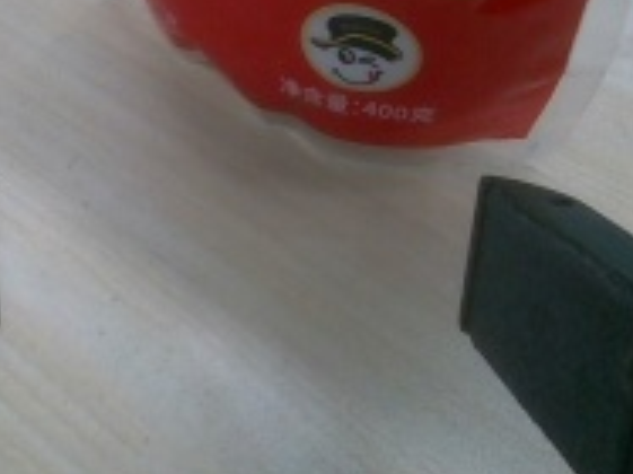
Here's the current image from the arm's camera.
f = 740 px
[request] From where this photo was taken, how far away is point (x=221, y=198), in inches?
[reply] 6.5 in.
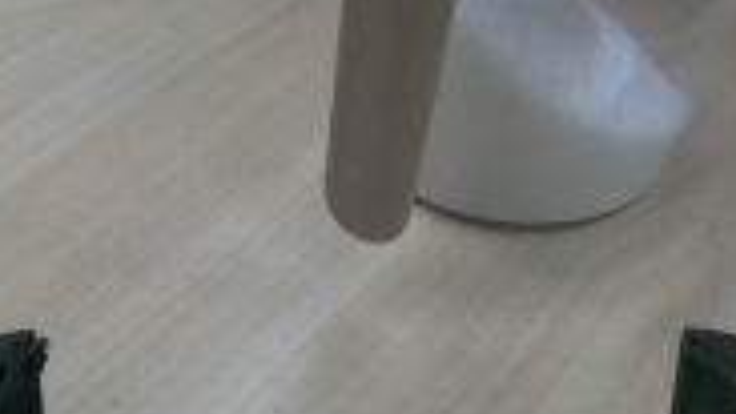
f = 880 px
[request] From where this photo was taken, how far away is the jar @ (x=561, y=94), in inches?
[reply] 7.1 in.
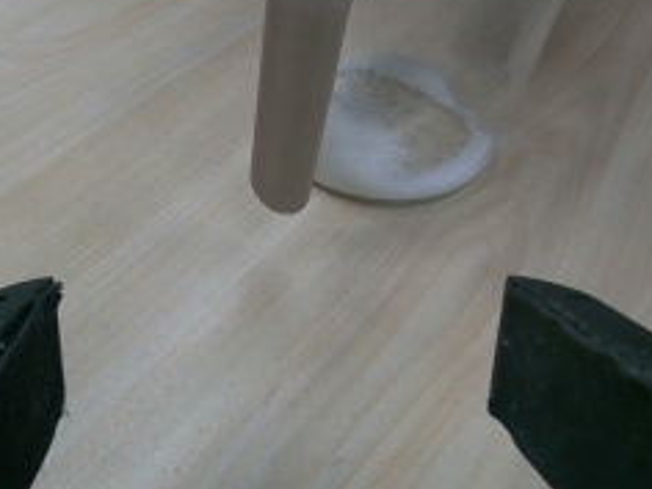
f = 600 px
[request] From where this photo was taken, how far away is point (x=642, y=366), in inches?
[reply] 2.9 in.
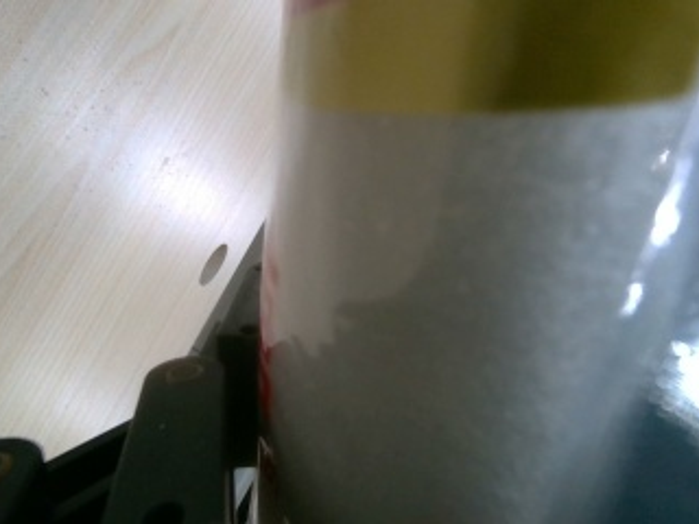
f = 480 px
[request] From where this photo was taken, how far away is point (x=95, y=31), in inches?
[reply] 6.9 in.
